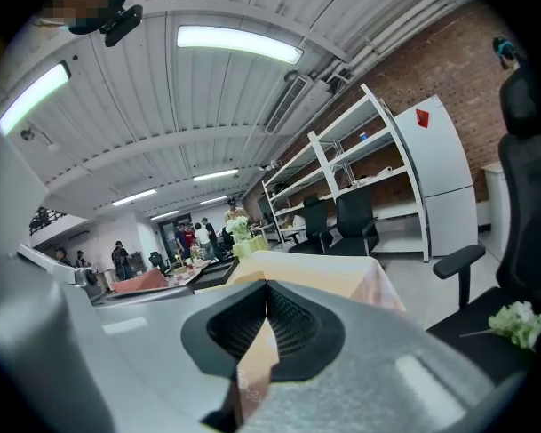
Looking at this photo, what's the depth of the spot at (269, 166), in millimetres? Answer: Somewhere near 3093mm.
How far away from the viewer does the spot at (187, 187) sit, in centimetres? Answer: Depth: 399.1cm.
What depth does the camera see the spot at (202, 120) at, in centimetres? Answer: I'd say 178.8cm.
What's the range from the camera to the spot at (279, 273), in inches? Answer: I'd estimate 19.0in.
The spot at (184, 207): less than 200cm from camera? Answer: no
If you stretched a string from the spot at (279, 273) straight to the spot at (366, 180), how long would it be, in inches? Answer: Roughly 60.5in.
